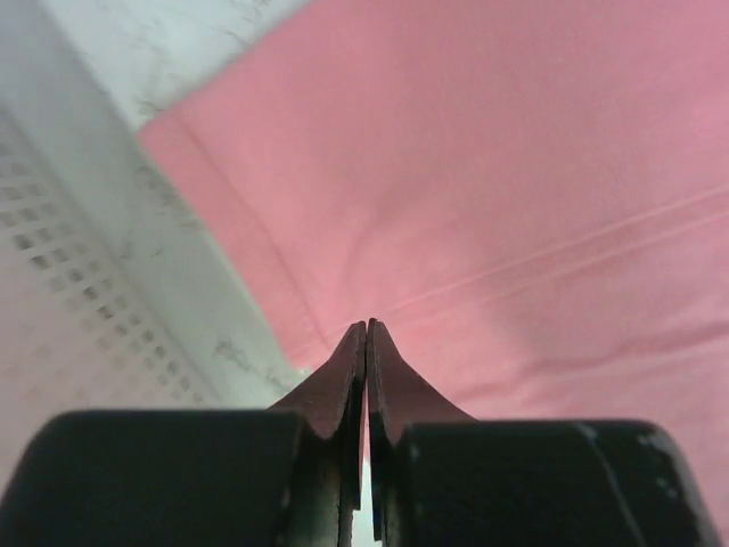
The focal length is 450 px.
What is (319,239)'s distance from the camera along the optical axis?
20.2 cm

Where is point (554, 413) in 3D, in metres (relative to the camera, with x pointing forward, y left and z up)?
(0.211, -0.087, -0.066)

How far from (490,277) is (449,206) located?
0.117 ft

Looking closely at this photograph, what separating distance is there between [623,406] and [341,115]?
0.584ft

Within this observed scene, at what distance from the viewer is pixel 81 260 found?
0.680 feet

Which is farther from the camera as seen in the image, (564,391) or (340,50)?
(564,391)

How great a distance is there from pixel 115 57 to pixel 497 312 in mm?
198

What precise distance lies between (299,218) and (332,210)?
0.02m

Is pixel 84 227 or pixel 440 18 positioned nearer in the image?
pixel 440 18

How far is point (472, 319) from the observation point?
20.1cm

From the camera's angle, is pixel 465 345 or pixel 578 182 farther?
pixel 465 345

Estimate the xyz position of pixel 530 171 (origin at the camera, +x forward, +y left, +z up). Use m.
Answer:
(0.169, -0.060, 0.039)

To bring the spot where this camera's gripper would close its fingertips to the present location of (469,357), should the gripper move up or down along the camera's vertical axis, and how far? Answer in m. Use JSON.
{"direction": "down", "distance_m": 0.020}

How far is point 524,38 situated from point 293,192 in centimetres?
10.7

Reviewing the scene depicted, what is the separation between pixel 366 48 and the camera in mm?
164

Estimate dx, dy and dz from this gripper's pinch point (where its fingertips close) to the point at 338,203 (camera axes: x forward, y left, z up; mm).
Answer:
(43, 12, 50)

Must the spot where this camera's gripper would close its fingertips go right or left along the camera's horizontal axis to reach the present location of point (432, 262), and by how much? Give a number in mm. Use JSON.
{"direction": "right", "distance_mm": 28}

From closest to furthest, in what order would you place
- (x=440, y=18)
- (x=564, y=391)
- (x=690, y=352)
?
(x=440, y=18) < (x=690, y=352) < (x=564, y=391)

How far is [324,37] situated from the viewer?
0.544 feet

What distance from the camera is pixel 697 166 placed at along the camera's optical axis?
0.507 ft

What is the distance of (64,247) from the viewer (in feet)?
0.66

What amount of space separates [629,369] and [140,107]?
0.799 feet

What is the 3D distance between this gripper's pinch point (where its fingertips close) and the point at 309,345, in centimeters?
8.7

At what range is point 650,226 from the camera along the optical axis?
6.55 inches

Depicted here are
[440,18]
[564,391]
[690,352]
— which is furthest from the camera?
[564,391]

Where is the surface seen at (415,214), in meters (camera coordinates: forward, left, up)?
(0.187, -0.018, 0.025)

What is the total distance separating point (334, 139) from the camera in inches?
7.14
